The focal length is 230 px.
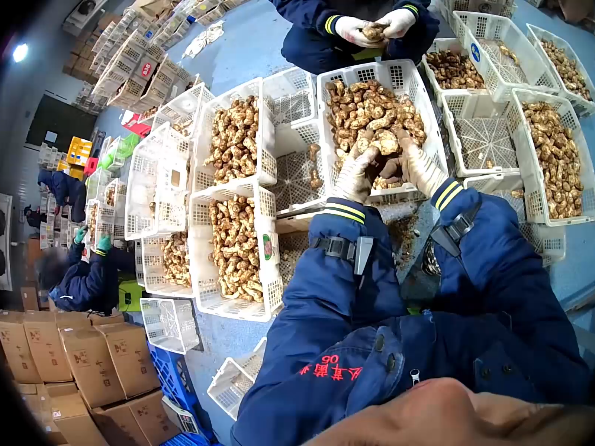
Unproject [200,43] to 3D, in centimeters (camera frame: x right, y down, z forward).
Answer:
(-112.6, -194.2, 173.7)

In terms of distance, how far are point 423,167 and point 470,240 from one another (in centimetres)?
15.7

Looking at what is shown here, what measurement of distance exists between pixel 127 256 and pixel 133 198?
3.234 feet

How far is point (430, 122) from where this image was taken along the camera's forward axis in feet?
1.782

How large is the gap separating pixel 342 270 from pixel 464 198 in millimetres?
246

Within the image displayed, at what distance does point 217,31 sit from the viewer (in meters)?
1.616

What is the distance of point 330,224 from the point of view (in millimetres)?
390

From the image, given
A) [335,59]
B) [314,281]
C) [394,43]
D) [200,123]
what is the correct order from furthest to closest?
[200,123], [335,59], [394,43], [314,281]

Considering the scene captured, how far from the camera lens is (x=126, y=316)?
1731mm

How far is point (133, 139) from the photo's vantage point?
1818mm

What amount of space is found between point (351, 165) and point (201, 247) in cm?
73.5

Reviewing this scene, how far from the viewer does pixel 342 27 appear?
0.434m

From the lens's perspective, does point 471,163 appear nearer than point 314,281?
No

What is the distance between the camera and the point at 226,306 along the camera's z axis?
84.1 cm

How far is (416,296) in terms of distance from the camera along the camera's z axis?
2.610 ft

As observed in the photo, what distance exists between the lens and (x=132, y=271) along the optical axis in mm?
1491

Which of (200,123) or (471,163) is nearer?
(471,163)

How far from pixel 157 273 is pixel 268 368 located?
1148 millimetres

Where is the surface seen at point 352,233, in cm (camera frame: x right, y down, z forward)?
(9.5, 1.9, 38.8)

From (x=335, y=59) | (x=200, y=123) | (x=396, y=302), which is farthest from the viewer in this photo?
(x=200, y=123)

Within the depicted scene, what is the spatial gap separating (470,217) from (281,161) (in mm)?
928

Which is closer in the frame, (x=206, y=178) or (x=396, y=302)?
(x=396, y=302)

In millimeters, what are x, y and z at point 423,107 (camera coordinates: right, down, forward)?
(387, -365, 564)
